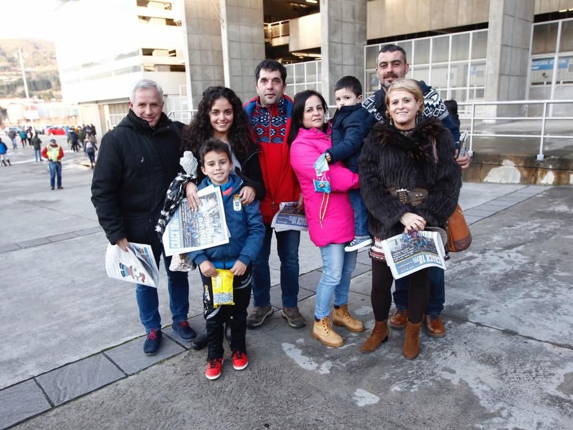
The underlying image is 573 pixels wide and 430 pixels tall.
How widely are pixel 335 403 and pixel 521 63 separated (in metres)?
18.1

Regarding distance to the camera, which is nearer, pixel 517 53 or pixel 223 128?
pixel 223 128

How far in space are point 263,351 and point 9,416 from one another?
1.59 metres

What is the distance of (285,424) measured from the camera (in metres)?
2.35

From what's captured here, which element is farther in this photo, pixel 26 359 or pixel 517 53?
pixel 517 53

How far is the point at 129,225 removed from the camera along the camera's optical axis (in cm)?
310

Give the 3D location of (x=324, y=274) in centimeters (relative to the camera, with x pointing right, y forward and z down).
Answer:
(28, 320, 44)

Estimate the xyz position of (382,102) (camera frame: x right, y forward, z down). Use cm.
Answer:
(68, 306, -80)

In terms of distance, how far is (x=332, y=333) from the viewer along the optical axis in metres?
3.17

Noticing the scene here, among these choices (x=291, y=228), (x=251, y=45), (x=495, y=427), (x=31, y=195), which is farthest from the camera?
(x=251, y=45)

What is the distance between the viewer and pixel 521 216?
6.27 meters

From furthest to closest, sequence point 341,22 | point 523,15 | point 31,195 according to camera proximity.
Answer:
point 341,22 > point 523,15 > point 31,195

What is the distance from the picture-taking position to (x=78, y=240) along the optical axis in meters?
6.54

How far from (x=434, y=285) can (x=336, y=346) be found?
0.85 meters

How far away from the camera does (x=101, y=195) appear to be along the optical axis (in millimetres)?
2927

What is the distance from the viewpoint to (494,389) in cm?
253

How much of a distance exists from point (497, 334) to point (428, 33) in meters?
22.0

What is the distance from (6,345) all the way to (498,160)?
888 cm

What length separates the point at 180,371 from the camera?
2918 mm

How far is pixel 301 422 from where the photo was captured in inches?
92.7

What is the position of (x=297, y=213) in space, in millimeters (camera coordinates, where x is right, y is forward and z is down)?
(85, 3336, -10)

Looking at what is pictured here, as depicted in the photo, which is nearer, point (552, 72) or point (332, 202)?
point (332, 202)

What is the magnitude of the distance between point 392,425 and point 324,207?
1.43 meters
